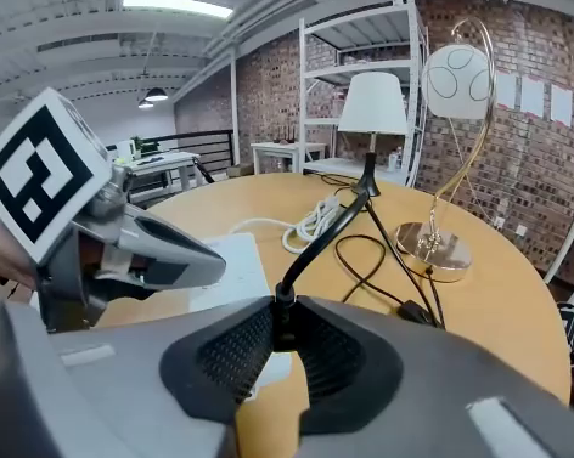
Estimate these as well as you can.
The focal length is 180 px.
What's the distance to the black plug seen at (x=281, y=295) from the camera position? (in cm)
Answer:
11cm
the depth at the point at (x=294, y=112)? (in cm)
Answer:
218cm
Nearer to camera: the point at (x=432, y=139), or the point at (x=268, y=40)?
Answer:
the point at (x=432, y=139)
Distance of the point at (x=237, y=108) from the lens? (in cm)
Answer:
291cm
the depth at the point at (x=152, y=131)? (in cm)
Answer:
419cm
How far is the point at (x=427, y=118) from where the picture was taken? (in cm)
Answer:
124cm
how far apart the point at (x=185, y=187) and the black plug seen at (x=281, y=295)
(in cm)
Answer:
219cm
